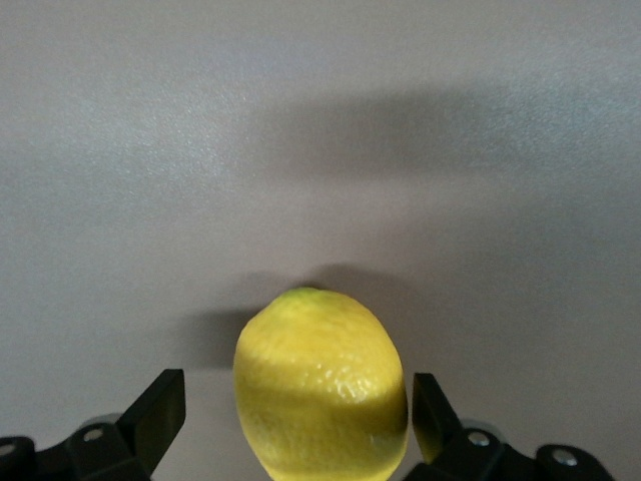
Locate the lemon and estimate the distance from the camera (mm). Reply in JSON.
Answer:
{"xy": [321, 385], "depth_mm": 125}

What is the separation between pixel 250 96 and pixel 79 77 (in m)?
0.069

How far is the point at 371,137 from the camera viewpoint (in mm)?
160

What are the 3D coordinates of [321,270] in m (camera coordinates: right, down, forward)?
(-0.001, 0.011, 0.174)

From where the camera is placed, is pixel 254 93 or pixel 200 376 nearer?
pixel 254 93

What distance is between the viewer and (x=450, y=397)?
18.9 cm

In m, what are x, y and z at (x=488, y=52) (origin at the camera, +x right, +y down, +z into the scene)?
(0.065, -0.076, 0.151)

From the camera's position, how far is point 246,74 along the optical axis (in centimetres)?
15.4

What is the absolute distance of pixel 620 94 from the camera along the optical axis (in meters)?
0.155

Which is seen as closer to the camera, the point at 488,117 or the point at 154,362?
the point at 488,117

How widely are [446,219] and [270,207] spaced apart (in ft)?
0.249

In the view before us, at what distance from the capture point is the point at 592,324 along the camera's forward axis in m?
0.179

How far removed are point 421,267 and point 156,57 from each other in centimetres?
14.0

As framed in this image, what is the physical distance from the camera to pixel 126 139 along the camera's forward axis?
160 millimetres

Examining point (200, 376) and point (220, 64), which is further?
point (200, 376)

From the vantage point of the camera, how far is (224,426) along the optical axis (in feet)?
0.635

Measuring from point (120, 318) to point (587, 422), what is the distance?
233 mm

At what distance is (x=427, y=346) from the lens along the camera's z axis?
0.182 metres
